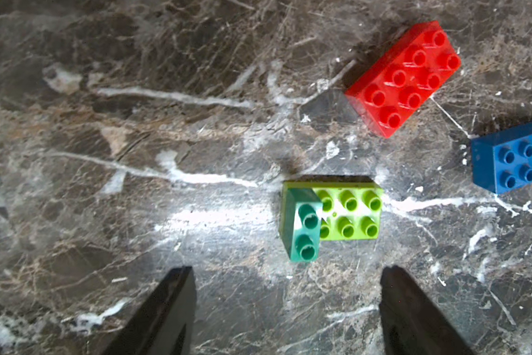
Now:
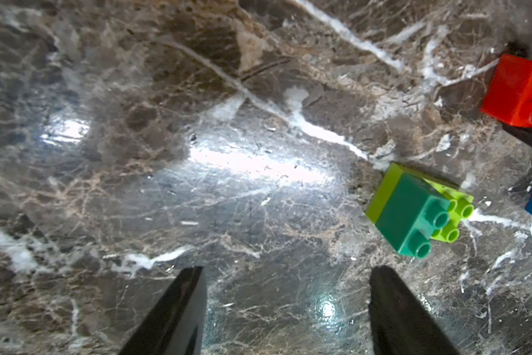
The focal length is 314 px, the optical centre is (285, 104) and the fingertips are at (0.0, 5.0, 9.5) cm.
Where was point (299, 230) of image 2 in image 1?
[220, 263]
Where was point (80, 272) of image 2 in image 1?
[48, 336]
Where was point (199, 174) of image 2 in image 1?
[112, 239]
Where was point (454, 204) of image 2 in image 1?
[332, 202]
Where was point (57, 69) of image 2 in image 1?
out of view
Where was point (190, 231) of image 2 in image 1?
[122, 286]
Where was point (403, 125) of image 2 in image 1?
[279, 148]
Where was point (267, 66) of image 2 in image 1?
[133, 144]
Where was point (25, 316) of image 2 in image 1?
out of view
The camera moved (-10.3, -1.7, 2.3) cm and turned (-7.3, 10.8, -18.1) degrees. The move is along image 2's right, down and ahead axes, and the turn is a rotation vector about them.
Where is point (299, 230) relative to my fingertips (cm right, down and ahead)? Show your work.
Match in image 1: (220, 263)
Lens distortion: small
With the camera's turn undone = (220, 263) rotated by (7.3, -10.8, 18.1) degrees = (119, 188)
Disparity in x = 119 − 299 = -180 px
Pixels from centre = 119 − 285 = -166 px
Depth = (focal length × move right − pixels from centre × move ahead) / disparity = (314 × (-10.3) − (-166) × 2.3) / (-180) = (-3234.2 − (-381.8)) / (-180) = -2852.4 / (-180) = 15.8 cm
Right of the camera ≈ 0.7 cm
Down from the camera ≈ 5.9 cm
Offset = (right, down, depth) − fingertips = (0.7, 5.9, 15.8) − (0.0, 5.0, 9.5) = (0.7, 0.9, 6.3) cm
Would the fingertips close on that exact spot? no
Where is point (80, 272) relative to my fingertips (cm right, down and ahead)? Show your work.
Match in image 1: (48, 336)
Lens distortion: small
With the camera's turn undone = (48, 336) rotated by (7.3, -10.8, 18.1) degrees = (-104, 217)
Disparity in x = -104 − 80 = -184 px
Pixels from centre = -104 − 285 = -389 px
Depth = (focal length × move right − pixels from centre × move ahead) / disparity = (314 × (-10.3) − (-389) × 2.3) / (-184) = (-3234.2 − (-894.7)) / (-184) = -2339.5 / (-184) = 12.7 cm
Right of the camera ≈ -8.3 cm
Down from the camera ≈ 6.4 cm
Offset = (right, down, depth) − fingertips = (-8.3, 6.4, 12.7) − (0.0, 5.0, 9.5) = (-8.3, 1.4, 3.2) cm
Would the fingertips close on that exact spot? no
